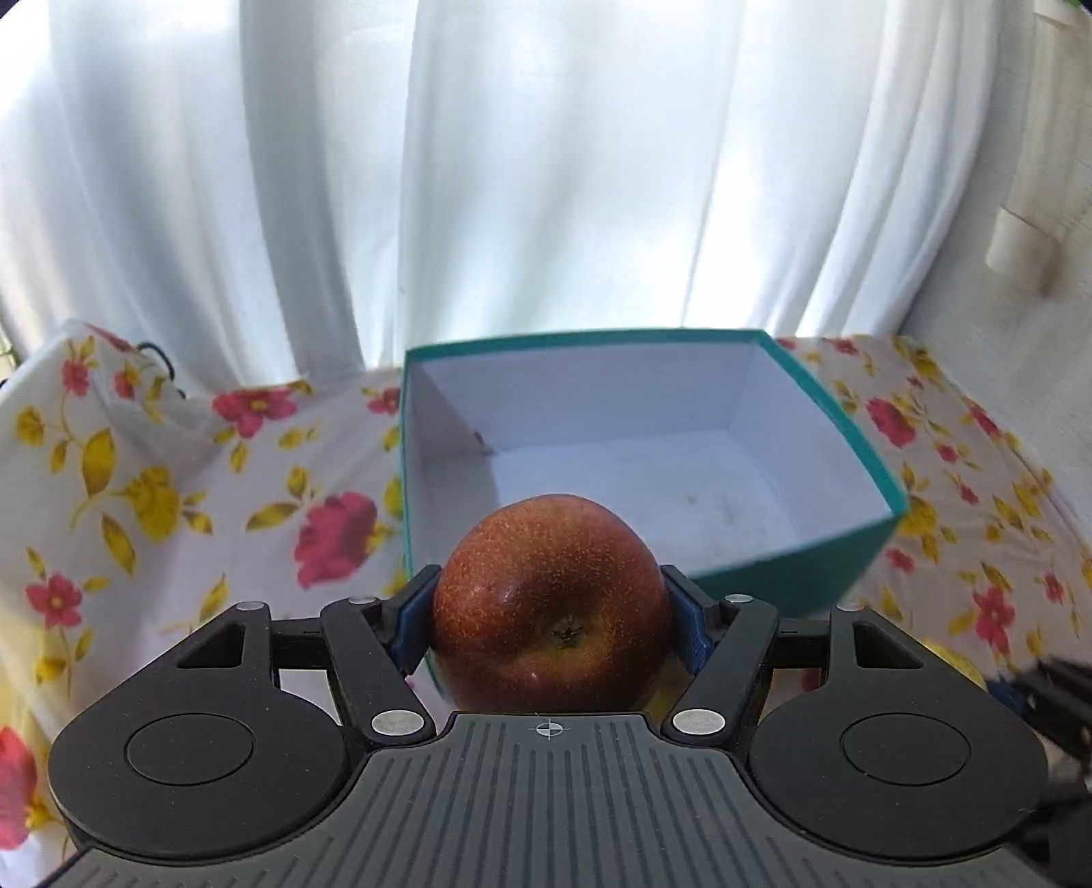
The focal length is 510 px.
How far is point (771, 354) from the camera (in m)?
0.380
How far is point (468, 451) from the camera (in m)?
0.413
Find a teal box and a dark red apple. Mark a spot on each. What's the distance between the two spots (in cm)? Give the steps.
Teal box: pixel (718, 448), depth ≈ 44.0 cm
Dark red apple: pixel (551, 608), depth ≈ 10.1 cm
Offset across the image ≈ 15.5 cm
Depth offset = 44.0 - 10.1 = 33.9 cm
Straight-line distance = √(offset across the image² + depth offset²) = √(15.5² + 33.9²) = 37.3 cm
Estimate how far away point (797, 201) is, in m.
0.459
